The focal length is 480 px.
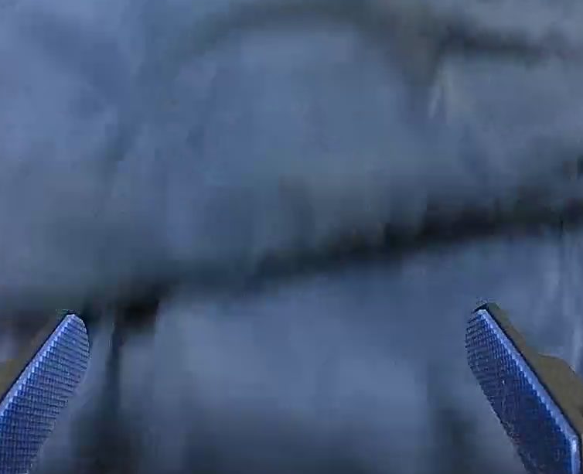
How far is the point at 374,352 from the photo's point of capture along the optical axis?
0.152 meters

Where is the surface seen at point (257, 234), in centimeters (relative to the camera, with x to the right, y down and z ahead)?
(-1.1, -0.1, 15.8)

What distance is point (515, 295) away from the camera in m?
0.161

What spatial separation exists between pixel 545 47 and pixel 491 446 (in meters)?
0.179

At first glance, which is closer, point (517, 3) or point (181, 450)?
point (181, 450)

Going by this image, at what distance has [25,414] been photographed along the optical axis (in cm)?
8.0

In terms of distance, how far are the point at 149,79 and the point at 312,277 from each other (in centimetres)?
9.9

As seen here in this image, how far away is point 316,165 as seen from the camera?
0.533 ft

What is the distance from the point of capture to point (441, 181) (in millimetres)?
166

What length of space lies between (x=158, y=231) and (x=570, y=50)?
208 mm

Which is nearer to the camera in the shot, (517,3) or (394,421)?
(394,421)

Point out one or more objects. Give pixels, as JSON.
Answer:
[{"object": "navy padded jacket", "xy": [318, 86]}]

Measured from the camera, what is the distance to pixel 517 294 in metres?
0.161

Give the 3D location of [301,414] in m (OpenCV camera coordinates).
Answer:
(0.003, 0.056, 0.142)

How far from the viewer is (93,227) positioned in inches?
5.94

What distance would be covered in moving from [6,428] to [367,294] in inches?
4.70

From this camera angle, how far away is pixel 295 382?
5.74 inches
